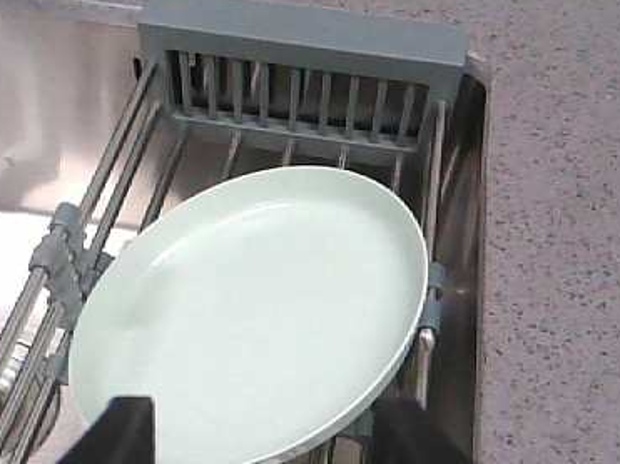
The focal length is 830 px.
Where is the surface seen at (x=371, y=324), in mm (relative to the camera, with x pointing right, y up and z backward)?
(26, -39, -345)

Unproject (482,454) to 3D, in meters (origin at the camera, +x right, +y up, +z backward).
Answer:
(0.059, -0.077, -0.287)

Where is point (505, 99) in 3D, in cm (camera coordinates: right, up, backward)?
(9.8, 6.7, -42.1)

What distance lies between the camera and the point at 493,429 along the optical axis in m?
0.29

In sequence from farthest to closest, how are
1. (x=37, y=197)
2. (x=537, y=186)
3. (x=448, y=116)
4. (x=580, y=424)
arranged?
(x=37, y=197) > (x=448, y=116) > (x=537, y=186) > (x=580, y=424)

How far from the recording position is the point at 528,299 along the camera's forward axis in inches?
13.19

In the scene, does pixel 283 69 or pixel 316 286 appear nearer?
pixel 316 286

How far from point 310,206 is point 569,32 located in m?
0.18

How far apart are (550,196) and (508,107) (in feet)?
0.20

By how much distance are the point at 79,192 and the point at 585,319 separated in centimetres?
37.0

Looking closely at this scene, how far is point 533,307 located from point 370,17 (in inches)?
8.07

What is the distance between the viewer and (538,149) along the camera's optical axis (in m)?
0.40

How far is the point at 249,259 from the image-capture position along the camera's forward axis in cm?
40.6

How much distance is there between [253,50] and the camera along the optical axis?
456 millimetres

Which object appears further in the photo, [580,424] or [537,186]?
[537,186]

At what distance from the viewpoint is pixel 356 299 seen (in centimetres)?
36.1

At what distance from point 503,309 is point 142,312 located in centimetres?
17.4

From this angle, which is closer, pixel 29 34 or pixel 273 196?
pixel 273 196

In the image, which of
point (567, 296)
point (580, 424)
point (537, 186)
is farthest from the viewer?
point (537, 186)

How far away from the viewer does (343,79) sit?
462 millimetres

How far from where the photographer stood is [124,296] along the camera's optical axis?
15.94 inches

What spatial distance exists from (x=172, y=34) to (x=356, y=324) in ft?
0.69

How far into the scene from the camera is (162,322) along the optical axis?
396 millimetres
